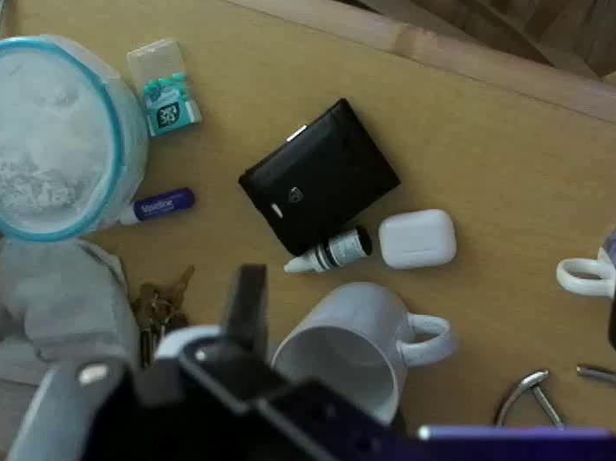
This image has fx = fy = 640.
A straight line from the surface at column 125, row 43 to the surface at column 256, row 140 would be 0.144 metres long.
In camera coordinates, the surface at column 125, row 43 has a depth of 0.552 metres.
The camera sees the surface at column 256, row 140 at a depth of 0.541 metres.
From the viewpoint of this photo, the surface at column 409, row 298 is 0.535 metres away.
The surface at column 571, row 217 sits 0.489 metres from the camera.
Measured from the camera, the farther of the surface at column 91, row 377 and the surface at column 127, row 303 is the surface at column 127, row 303.
